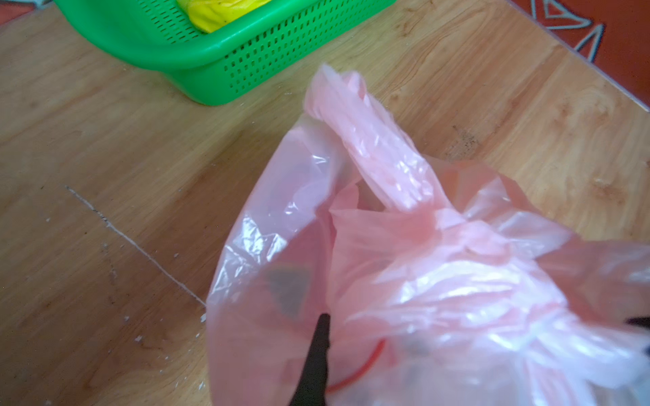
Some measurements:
pixel (138, 149) depth: 219 mm
measured depth of pixel (158, 133): 225 mm
3D dist pixel (174, 283) to pixel (184, 117): 151 mm
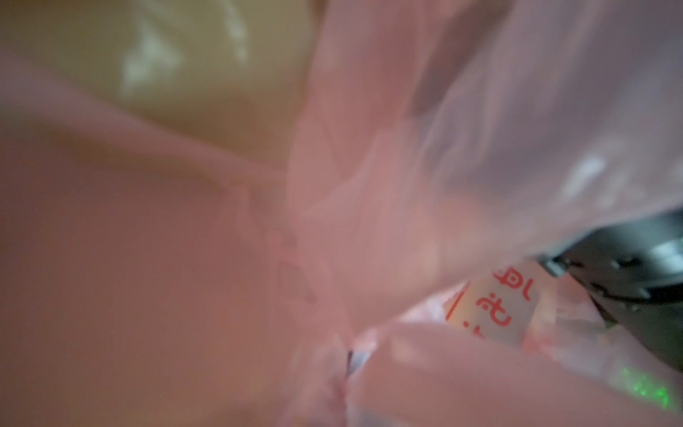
pixel (307, 413) depth: 60 mm
measured depth of pixel (371, 410): 59 mm
3D dist pixel (372, 366) to pixel (307, 413): 59 mm
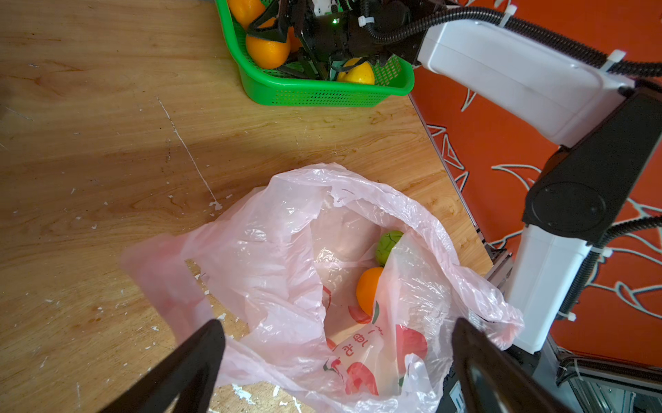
pixel (81, 50) depth: 315 mm
measured depth of pixel (398, 142): 569 mm
3D dist pixel (81, 50) to pixel (534, 187): 582 mm
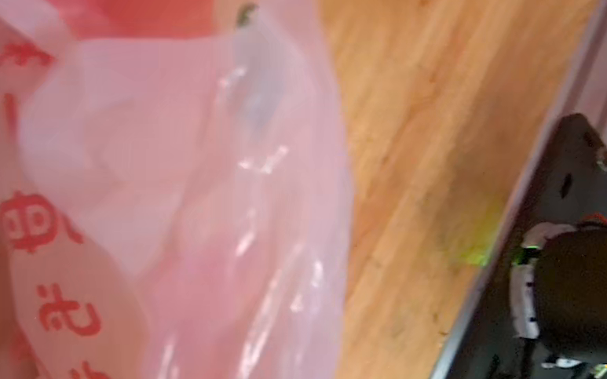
pixel (429, 122) depth: 269 mm
measured depth of pixel (418, 177): 260 mm
3D dist pixel (429, 122) to pixel (569, 99): 122 mm
